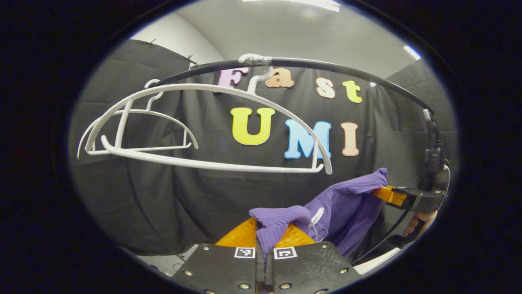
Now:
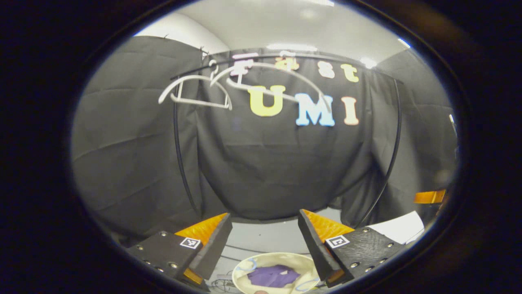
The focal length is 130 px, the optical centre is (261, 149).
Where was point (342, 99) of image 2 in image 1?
[342, 125]
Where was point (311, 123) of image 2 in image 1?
[303, 156]
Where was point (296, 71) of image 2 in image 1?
[290, 89]
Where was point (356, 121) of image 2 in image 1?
[356, 152]
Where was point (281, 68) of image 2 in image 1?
[273, 86]
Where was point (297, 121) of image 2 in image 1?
[287, 154]
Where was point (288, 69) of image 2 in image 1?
[280, 87]
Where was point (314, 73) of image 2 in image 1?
[311, 92]
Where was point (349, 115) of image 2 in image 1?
[348, 145]
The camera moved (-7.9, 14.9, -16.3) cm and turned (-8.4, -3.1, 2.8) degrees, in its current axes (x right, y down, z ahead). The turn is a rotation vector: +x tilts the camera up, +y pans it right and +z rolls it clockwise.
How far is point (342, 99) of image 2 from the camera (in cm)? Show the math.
In image 1: (342, 125)
Lens distortion: too large to triangulate
Depth ≈ 97.6 cm
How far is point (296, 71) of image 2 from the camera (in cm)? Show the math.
In image 1: (290, 89)
Lens distortion: too large to triangulate
Depth ≈ 101.9 cm
